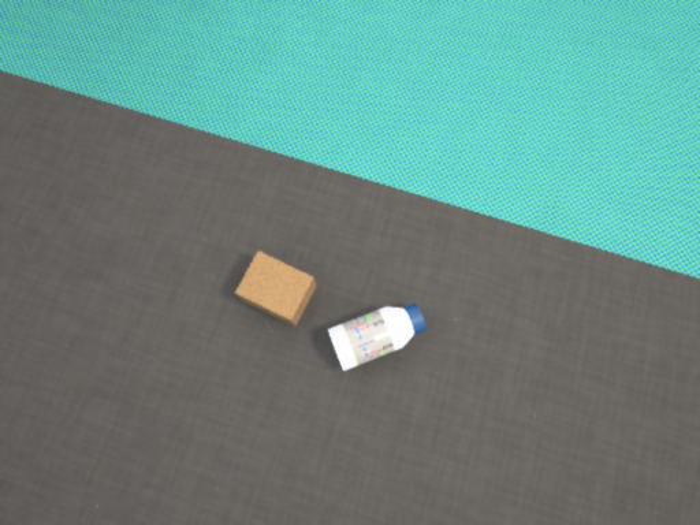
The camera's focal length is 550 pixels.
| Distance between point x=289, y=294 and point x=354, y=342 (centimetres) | 8.1 |
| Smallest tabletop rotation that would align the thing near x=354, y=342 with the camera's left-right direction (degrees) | 21 |
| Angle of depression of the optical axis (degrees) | 75 |
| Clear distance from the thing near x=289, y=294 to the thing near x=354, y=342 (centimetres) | 3.5 |
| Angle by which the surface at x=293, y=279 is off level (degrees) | 0 |
